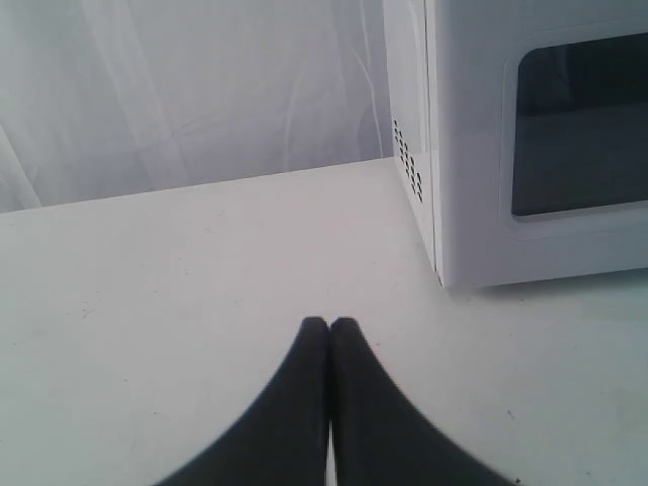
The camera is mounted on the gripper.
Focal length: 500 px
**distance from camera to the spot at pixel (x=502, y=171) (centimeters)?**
Approximately 30.3 centimeters.

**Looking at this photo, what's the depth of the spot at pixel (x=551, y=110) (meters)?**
The spot at pixel (x=551, y=110) sits about 0.303 meters away.

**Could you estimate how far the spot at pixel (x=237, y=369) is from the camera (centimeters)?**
37.7 centimeters, roughly.

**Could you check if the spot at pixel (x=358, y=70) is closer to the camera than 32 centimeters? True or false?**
False

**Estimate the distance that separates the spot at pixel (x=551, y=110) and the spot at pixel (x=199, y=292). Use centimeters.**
31.6 centimeters

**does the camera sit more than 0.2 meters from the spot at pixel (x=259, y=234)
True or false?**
True

